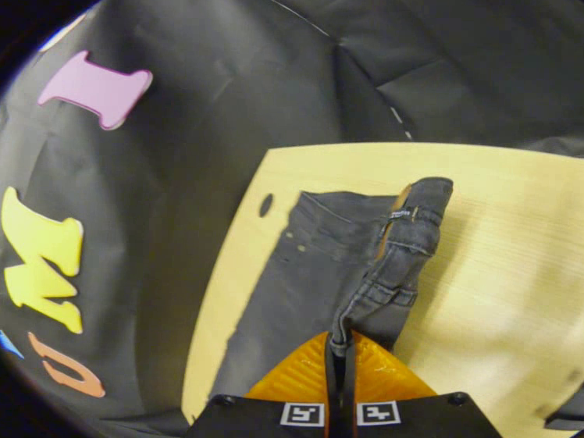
Straight-line distance, the spot at pixel 344,229 to the jeans located at 321,271?
(A) 6 cm
(B) 2 cm
(C) 4 cm
(D) 3 cm
A
Which is farther away in this picture, the black cloth wall located at 274,60 or the jeans located at 321,271?
(A) the jeans
(B) the black cloth wall
B
what's the real distance the black cloth wall located at 274,60 to the spot at pixel 405,357
(A) 75 cm
(B) 161 cm
(C) 110 cm
A
Estimate how far from the lens the spot at pixel 132,201 is.
(A) 36 cm
(B) 18 cm
(C) 51 cm
(D) 25 cm
C
Find the depth of the spot at pixel 162,177.
(A) 54 cm
(B) 163 cm
(C) 31 cm
(D) 93 cm
A
which is deeper the spot at pixel 329,395 or the spot at pixel 405,357
(A) the spot at pixel 329,395
(B) the spot at pixel 405,357
B
